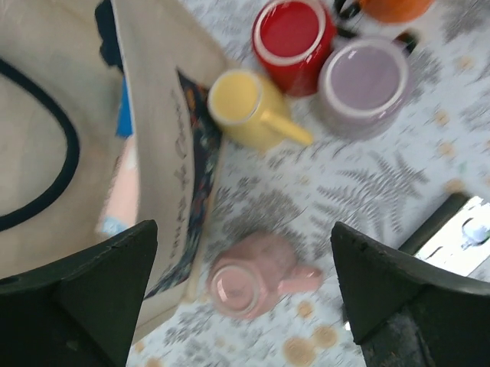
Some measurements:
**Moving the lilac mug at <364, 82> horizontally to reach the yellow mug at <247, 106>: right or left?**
left

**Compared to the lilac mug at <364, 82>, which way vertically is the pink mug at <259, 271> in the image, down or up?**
down

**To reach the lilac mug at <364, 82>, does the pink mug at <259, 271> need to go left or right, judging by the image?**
right

